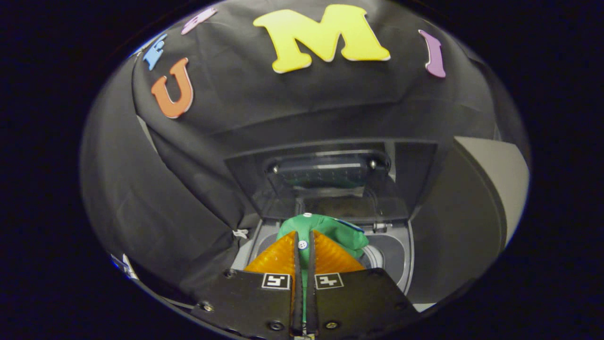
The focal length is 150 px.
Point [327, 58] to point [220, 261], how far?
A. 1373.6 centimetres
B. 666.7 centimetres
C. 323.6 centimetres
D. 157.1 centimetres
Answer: D
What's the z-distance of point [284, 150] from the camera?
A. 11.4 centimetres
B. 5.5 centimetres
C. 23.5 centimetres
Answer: C
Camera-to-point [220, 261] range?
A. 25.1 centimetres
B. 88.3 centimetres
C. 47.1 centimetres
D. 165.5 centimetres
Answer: B
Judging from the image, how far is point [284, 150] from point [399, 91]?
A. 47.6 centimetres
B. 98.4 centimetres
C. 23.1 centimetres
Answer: A
